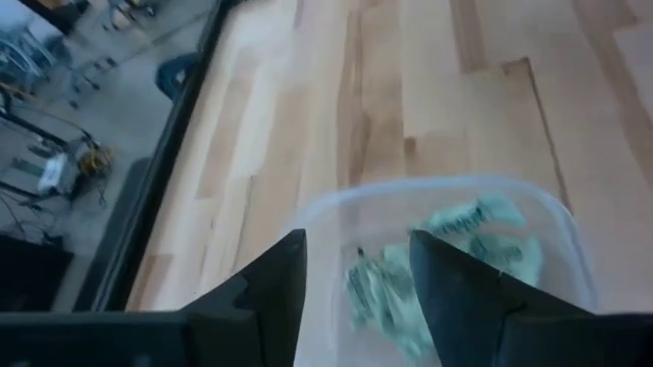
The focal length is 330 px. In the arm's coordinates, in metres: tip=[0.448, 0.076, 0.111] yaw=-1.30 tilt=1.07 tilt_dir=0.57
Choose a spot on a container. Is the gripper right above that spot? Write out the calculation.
Container: at (363, 217)
Going straight down, the gripper lands at: (413, 296)
Offset right in the image: about -0.033 m
Offset up in the image: about 0.067 m
Image right, in the arm's axes = (cos(yaw), sin(yaw)) = (cos(-1.30), sin(-1.30)) = (0.267, -0.964)
Image up, in the arm's axes = (-sin(yaw), cos(yaw)) = (0.964, 0.267)
Move = offset right * image right + offset up * image up = -0.033 * (0.267, -0.964) + 0.067 * (0.964, 0.267) = (0.056, 0.050) m
New position = tip + move = (0.448, 0.076) + (0.056, 0.050) = (0.504, 0.126) m
Distance to move = sqrt(0.056^2 + 0.050^2) = 0.075 m
Lined up (within 0.02 m)? 0.075 >= 0.02, so no
